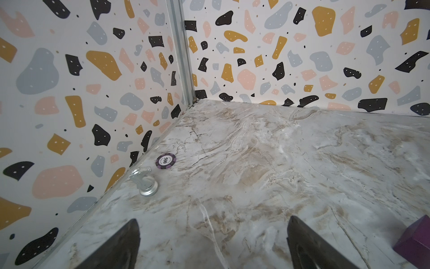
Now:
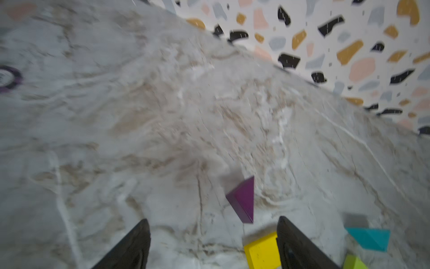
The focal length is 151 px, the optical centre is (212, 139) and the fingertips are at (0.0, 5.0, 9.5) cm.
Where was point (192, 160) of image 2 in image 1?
[323, 206]
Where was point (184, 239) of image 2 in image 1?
out of view
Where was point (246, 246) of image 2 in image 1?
out of view
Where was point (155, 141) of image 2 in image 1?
[276, 191]
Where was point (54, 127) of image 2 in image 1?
[199, 186]
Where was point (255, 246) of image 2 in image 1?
out of view
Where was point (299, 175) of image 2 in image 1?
out of view
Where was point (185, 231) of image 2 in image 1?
out of view
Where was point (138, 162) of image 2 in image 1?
[270, 210]
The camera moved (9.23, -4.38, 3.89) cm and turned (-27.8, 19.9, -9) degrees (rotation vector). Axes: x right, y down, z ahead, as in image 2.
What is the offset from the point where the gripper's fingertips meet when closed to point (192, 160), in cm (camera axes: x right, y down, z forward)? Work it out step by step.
In image 1: (323, 206)
Lens distortion: small
Corrected for the turn = (323, 206) rotated by (27.8, -19.9, 9) degrees = (246, 134)
Parallax in x = 246 - 192 = 54 px
Pixels from centre = 246 - 212 = 34 px
Depth = (focal length * move right - pixels from centre * move ahead) / parallax = (151 * 9.23 - 34 * 3.89) / 54 = (1393.73 - 132.26) / 54 = 1261.47 / 54 = 23.4 cm
Right of the camera ≈ -3.2 cm
Down from the camera ≈ 3.0 cm
From the fingertips = (right, down, depth) - fingertips = (-3.2, 3.0, 23.4) - (0.0, 5.0, 9.5) = (-3.2, -2.0, 13.9) cm
Between the fingers? no
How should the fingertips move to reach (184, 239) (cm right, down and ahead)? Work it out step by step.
In image 1: out of view, so can't triangulate
Depth by eye ≈ 18.3 cm
Right of the camera ≈ -3.4 cm
Down from the camera ≈ 11.3 cm
From the fingertips = (right, down, depth) - fingertips = (-3.4, 11.3, 18.3) - (0.0, 5.0, 9.5) = (-3.4, 6.3, 8.8) cm
Between the fingers? no
